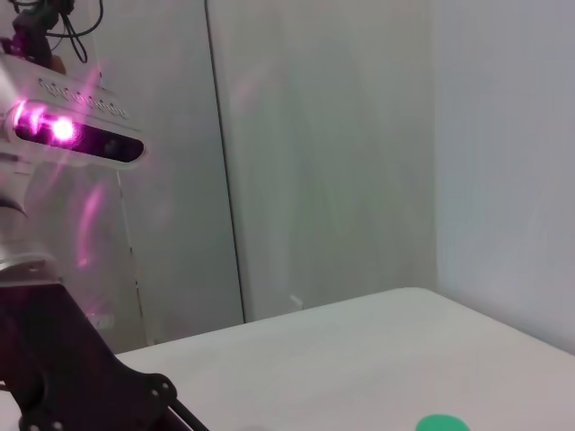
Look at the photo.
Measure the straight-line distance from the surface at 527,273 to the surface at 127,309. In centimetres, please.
154 cm.
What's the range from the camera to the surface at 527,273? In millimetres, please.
557 mm.
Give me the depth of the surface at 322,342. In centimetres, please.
59 cm.
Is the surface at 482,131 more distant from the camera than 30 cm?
Yes.
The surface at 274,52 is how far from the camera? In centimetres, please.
135 cm.
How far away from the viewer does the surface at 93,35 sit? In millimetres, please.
1604 mm.
